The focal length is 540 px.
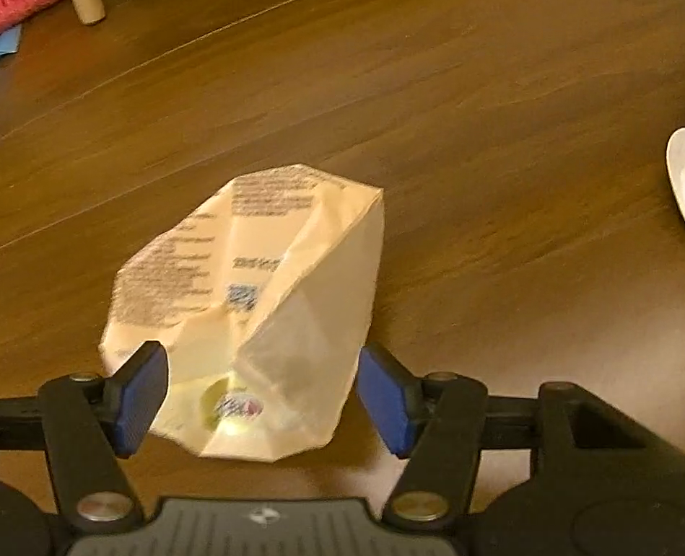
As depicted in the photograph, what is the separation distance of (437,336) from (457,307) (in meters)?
0.017

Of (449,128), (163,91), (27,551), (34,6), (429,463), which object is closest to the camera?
(27,551)

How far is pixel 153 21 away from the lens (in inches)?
17.45

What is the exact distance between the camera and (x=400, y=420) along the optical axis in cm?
10.2

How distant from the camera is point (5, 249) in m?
0.348

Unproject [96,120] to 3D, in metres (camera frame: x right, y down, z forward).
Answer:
(-0.200, -0.128, 0.391)

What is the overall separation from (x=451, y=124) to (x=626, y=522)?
0.267m

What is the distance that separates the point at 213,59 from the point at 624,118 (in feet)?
0.981

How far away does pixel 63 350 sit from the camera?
0.955ft

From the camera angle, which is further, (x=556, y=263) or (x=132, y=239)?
(x=132, y=239)

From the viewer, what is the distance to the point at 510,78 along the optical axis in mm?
299

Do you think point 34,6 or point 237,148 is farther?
point 34,6

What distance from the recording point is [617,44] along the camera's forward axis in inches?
11.39

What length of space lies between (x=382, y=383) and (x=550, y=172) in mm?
196

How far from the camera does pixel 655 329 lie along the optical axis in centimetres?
21.5

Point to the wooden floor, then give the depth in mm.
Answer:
[458, 2], 341 mm

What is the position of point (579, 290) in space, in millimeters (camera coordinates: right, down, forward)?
(111, 8, 233)

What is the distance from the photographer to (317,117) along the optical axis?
32.4 centimetres
